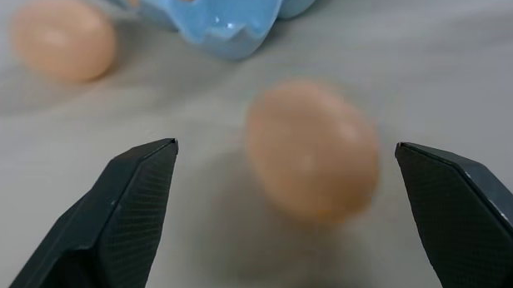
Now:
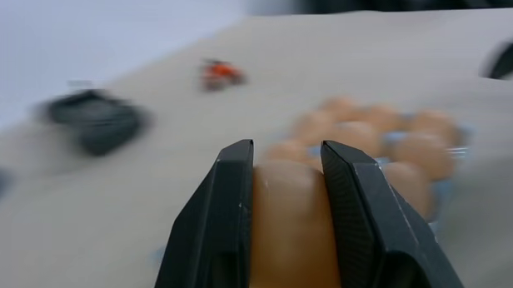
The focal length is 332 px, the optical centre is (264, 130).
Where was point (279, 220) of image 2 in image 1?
moved
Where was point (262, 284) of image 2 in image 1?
moved
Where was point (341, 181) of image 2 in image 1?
on the gripper
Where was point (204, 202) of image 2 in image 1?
on the gripper
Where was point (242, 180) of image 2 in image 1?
on the gripper
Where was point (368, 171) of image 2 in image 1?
on the gripper
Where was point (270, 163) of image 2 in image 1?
moved
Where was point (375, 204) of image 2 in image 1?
on the gripper
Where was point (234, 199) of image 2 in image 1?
on the gripper
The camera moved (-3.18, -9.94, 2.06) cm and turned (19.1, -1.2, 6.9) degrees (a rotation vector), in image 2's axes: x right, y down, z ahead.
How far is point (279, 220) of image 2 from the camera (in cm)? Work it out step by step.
Same point in image 1: it moved, so can't triangulate
Depth ≈ 7.9 cm
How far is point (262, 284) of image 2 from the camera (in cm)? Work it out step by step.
Same point in image 1: it moved, so can't triangulate
Depth ≈ 7.5 cm
